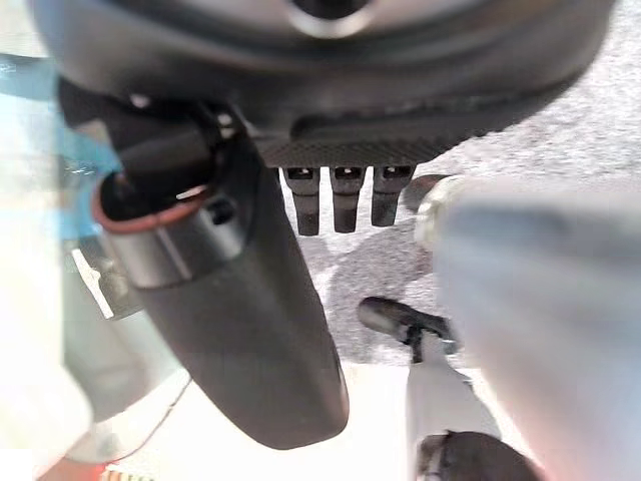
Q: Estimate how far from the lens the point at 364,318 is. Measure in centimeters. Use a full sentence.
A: The depth of the point at 364,318 is 60.4 cm.
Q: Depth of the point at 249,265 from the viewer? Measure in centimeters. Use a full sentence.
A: The range from the camera to the point at 249,265 is 6.2 cm.
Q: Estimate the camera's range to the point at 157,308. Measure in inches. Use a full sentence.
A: The range from the camera to the point at 157,308 is 2.4 in.
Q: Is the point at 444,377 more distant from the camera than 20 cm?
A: Yes.
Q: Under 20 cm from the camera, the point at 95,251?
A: No.
